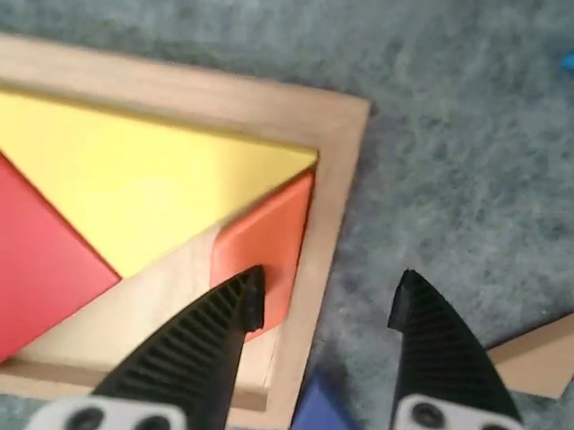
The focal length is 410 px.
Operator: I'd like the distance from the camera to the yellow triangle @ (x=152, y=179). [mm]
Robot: 108mm
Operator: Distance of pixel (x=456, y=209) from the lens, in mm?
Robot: 120mm
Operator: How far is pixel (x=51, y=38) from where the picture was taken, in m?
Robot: 0.105m
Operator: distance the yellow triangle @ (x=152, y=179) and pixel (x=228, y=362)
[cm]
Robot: 5.0cm
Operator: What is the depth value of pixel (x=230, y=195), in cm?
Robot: 10.9cm
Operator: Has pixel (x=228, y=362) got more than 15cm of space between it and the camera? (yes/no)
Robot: no
